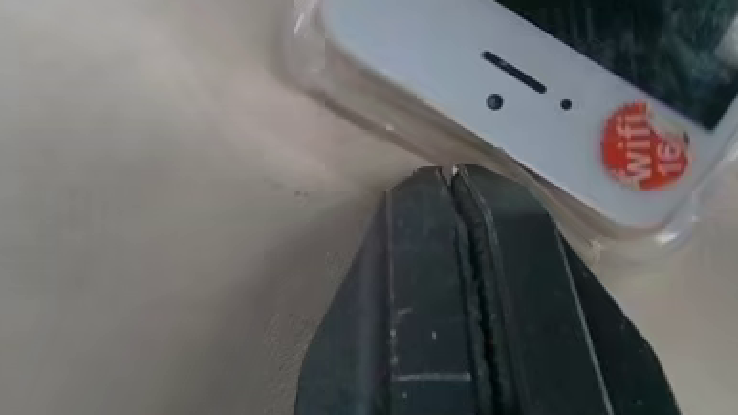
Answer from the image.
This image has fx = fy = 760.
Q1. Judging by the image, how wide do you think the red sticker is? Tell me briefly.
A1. About 1.2 centimeters across.

